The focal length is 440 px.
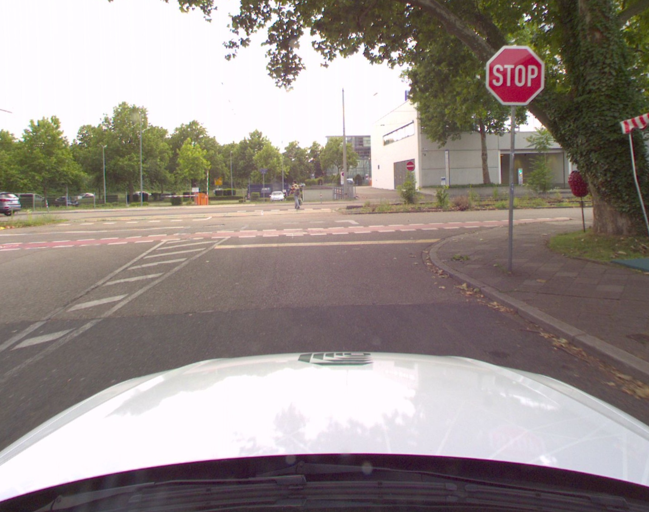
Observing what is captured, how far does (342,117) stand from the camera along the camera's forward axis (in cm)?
3738

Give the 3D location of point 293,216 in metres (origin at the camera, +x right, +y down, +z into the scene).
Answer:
(-1.43, -1.94, 21.33)

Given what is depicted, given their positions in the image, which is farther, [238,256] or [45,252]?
[45,252]

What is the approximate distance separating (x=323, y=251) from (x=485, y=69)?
5113mm

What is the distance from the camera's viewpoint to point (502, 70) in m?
6.45

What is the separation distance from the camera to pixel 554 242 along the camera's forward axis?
8905 mm

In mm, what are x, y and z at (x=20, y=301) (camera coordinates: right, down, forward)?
(-4164, 590, 6306)

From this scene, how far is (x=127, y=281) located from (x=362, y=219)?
11.6m

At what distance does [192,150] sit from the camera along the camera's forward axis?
244ft

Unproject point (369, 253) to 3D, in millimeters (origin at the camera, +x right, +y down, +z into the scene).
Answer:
(992, -90, 9738)

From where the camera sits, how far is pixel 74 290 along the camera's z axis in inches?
268

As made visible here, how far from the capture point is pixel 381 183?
62032mm

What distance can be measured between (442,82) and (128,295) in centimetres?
873

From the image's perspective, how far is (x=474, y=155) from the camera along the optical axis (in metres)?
45.0

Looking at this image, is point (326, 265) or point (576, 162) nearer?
point (326, 265)

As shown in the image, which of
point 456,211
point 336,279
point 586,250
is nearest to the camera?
point 336,279

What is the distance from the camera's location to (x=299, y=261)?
8.84 metres

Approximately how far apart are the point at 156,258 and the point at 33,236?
936 cm

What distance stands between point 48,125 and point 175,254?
67.9 metres

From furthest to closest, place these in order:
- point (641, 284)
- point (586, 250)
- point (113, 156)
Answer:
point (113, 156) > point (586, 250) > point (641, 284)

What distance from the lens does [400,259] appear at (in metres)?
8.99

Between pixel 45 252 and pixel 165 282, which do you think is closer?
pixel 165 282

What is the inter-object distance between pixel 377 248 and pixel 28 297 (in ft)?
22.2
